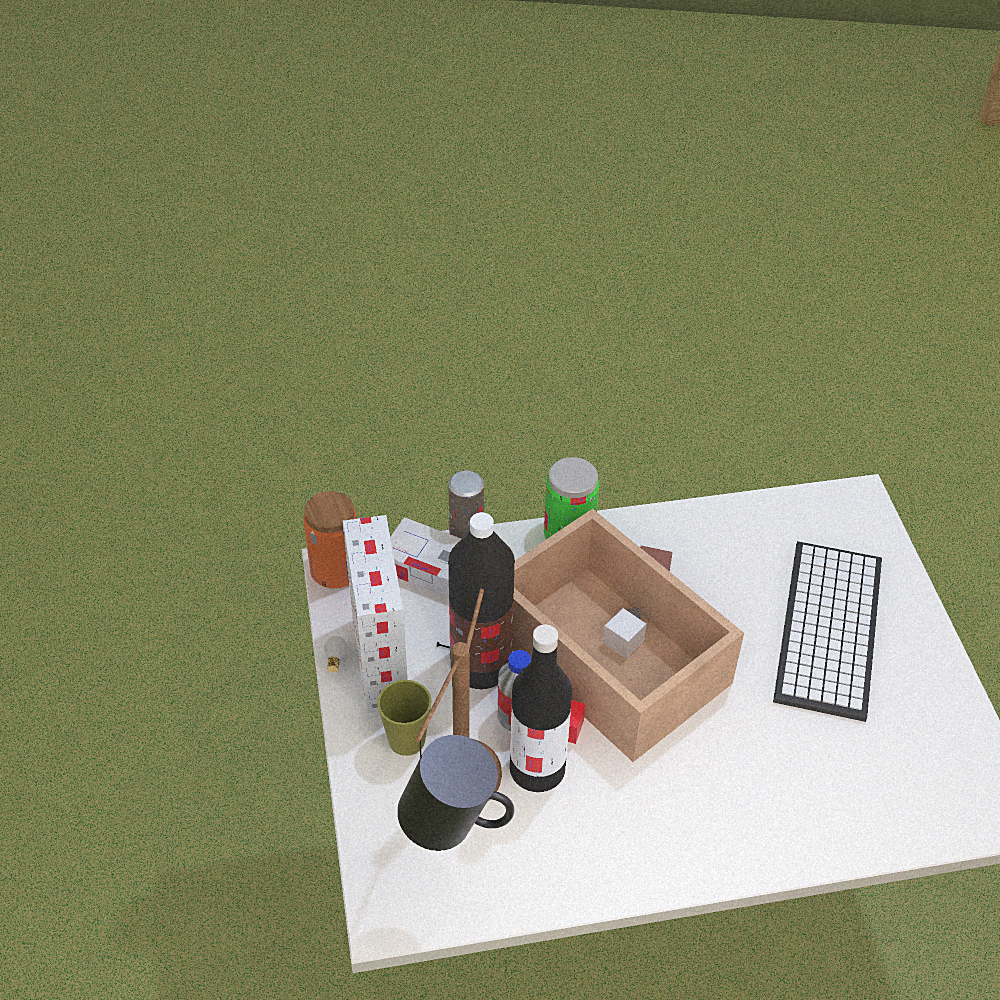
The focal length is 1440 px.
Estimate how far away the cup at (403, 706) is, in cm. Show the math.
Real size ≈ 9.6 cm
Opposite edges: (392, 749), (410, 680)
Size in the image = √((410 − 392)² + (749 − 680)²) = 71 px
Depth = focal length × real size / size in the image = 1440 × 9.6 / 71 = 194.7 cm
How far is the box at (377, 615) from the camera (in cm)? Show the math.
Real size ≈ 22.8 cm
Opposite edges: (365, 518), (387, 684)
Size in the image = √((387 − 365)² + (684 − 518)²) = 167 px
Depth = focal length × real size / size in the image = 1440 × 22.8 / 167 = 196.6 cm
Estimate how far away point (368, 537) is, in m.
1.930
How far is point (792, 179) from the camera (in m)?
4.211
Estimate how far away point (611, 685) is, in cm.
189.9
